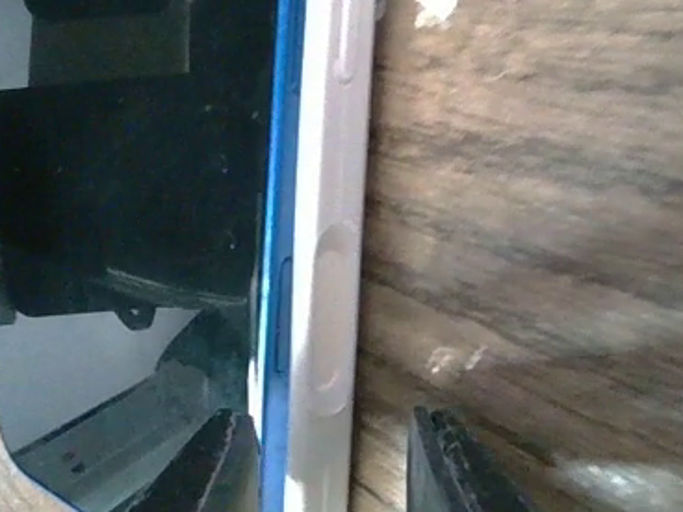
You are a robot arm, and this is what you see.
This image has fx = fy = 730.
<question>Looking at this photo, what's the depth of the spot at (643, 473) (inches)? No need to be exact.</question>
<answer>3 in</answer>
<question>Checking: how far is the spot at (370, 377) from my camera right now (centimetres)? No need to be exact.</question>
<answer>11 cm</answer>
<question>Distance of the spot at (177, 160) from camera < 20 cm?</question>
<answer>yes</answer>
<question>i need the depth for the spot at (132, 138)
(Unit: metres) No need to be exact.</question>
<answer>0.11 m</answer>
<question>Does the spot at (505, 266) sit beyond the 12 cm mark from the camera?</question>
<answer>no</answer>
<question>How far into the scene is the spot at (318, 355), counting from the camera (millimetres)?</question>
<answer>100 mm</answer>
